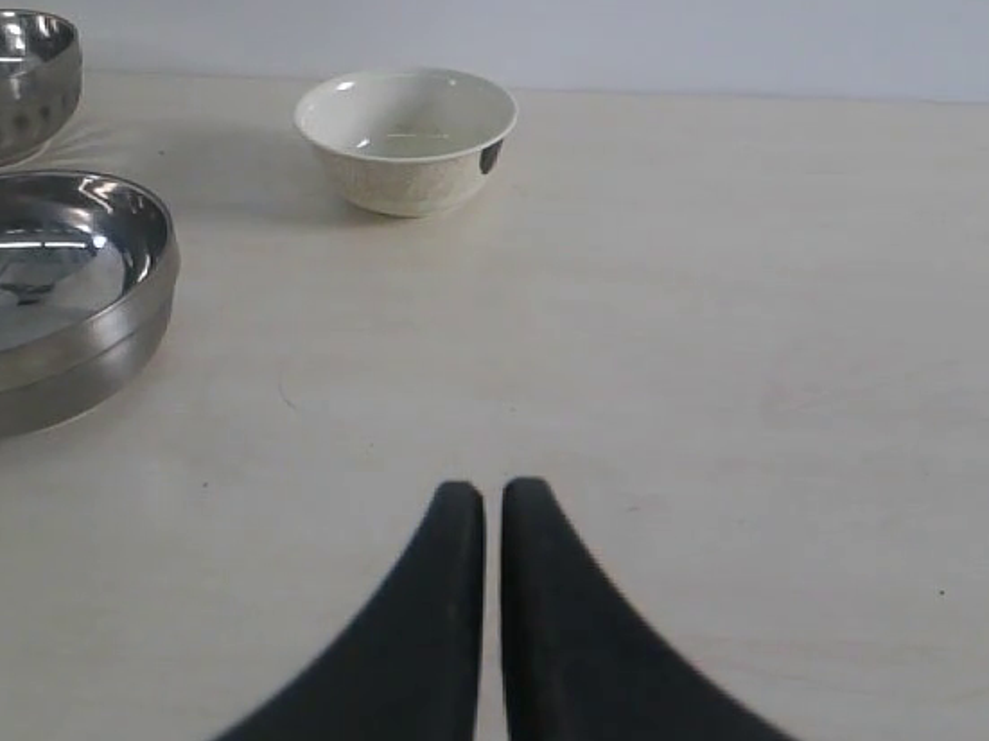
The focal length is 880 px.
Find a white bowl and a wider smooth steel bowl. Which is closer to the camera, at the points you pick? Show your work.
White bowl: at (404, 139), depth ≈ 56.0 cm
Wider smooth steel bowl: at (29, 293), depth ≈ 40.6 cm
Depths: 40.6 < 56.0
Closer: wider smooth steel bowl
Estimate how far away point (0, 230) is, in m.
0.41
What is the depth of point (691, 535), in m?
0.32
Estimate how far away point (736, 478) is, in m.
0.35
